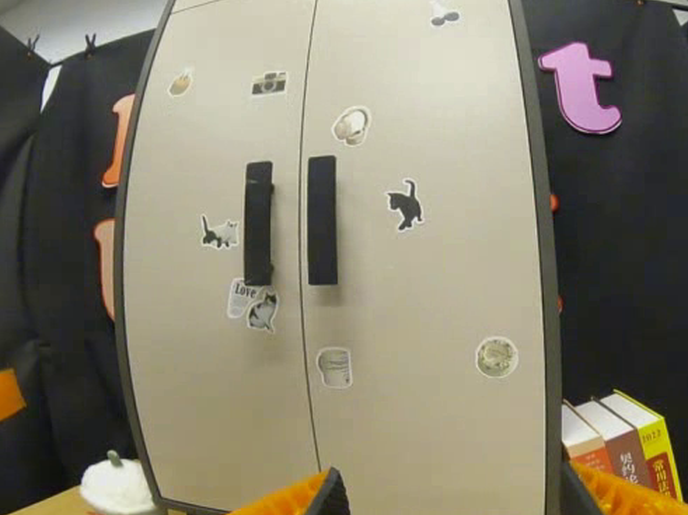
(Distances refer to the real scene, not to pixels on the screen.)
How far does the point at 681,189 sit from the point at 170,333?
99.8cm

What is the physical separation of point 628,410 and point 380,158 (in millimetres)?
465

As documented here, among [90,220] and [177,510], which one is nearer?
[177,510]

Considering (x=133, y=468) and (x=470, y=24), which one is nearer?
(x=470, y=24)

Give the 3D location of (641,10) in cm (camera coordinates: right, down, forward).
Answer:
(74.9, -78.3, 83.6)

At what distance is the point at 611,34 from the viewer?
0.85 meters

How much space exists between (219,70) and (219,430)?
0.50 meters

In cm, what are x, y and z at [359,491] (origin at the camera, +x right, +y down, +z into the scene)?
(0.3, 30.0, 44.5)

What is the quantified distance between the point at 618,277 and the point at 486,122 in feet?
1.89

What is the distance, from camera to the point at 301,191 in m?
0.48

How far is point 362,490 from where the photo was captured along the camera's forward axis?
44.4cm

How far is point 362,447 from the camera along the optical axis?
44.5 cm

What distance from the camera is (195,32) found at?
0.55 m

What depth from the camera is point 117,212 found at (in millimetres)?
536

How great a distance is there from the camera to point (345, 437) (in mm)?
449

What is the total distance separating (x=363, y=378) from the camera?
0.45m

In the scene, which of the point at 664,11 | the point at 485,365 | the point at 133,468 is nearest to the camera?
the point at 485,365

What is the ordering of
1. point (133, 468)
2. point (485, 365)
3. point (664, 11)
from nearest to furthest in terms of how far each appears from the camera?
1. point (485, 365)
2. point (133, 468)
3. point (664, 11)

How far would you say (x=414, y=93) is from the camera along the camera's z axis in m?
0.46

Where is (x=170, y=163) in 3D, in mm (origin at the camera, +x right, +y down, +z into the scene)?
(-223, -131, 523)

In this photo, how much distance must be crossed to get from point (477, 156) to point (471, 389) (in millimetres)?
275

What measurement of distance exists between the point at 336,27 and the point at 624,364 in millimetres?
863

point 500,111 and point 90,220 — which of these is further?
point 90,220
